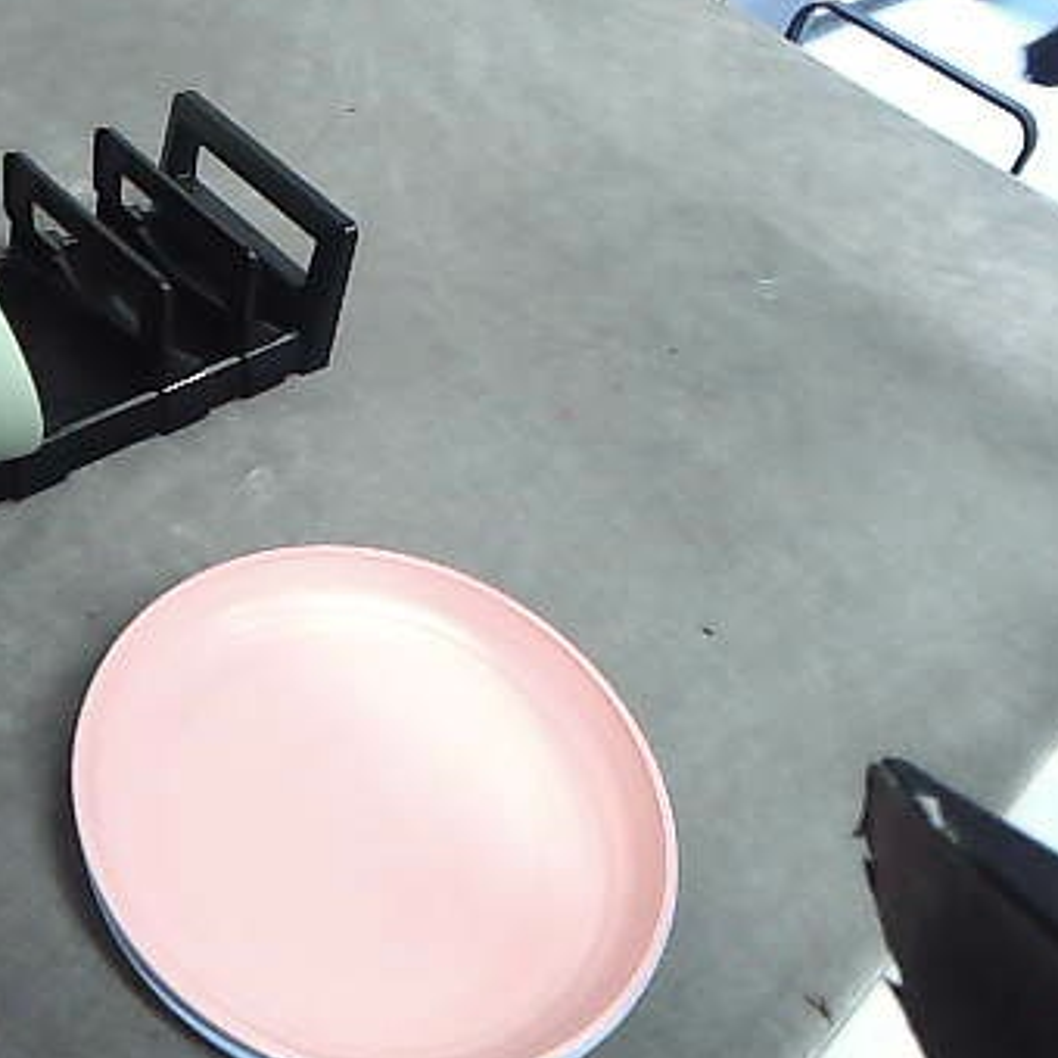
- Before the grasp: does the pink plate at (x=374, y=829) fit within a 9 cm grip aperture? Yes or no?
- no
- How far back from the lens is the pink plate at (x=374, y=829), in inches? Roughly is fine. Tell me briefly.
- The pink plate at (x=374, y=829) appears at a camera distance of 19 in.
